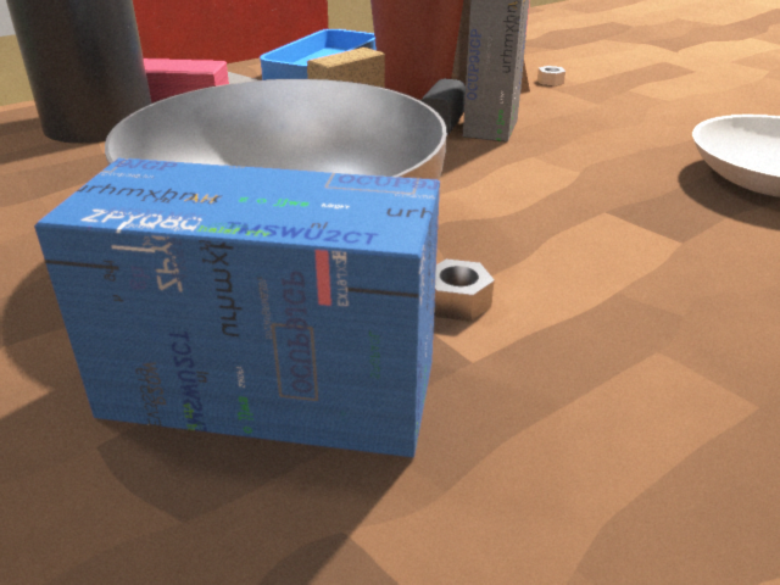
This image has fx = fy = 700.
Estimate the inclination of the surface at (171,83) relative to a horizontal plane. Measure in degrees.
90
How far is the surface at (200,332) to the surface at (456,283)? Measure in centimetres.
12.9
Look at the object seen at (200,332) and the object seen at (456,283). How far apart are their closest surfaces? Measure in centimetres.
3.0
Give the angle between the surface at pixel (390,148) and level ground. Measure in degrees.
63
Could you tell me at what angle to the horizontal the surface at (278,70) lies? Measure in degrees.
90
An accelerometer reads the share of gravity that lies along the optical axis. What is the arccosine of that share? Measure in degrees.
57
